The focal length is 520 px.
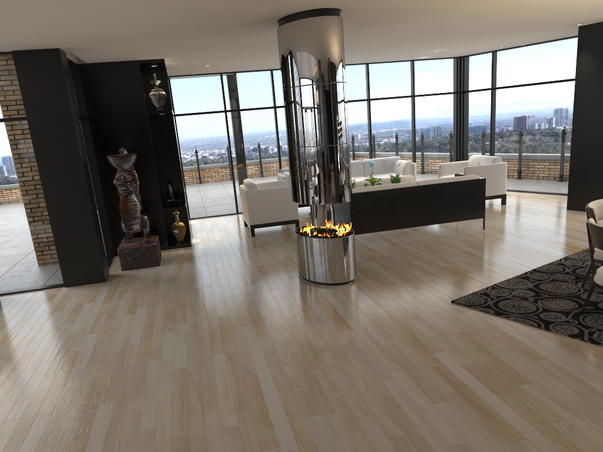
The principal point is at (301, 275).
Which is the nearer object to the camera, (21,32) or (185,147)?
(21,32)

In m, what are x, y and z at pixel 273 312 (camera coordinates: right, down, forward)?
(-0.27, 0.35, 5.03)

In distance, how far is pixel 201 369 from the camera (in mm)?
3965

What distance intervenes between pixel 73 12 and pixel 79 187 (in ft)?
7.90

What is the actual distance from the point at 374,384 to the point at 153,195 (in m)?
5.41

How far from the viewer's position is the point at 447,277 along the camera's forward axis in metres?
5.61

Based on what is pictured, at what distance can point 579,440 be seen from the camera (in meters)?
2.78

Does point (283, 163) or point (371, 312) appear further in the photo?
point (283, 163)

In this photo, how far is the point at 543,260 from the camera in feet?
19.4

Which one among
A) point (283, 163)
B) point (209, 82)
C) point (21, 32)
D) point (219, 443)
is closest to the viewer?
point (219, 443)

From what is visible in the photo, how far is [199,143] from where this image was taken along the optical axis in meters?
10.3

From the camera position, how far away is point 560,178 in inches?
383

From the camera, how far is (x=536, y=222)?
776cm

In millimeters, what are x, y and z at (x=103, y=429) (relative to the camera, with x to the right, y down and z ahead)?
(-1242, 969, 3267)

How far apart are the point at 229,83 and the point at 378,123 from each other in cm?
318

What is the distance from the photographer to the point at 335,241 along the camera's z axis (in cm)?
550

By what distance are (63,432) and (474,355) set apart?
286 centimetres

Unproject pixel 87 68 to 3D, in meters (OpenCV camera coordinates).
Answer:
(-2.95, -2.85, 7.16)

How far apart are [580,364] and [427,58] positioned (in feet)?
28.7

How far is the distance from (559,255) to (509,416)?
365 cm

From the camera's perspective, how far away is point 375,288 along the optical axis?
5.47 metres

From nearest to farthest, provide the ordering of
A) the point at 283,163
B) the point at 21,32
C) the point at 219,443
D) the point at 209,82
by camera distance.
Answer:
1. the point at 219,443
2. the point at 21,32
3. the point at 209,82
4. the point at 283,163

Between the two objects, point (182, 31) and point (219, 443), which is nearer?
point (219, 443)
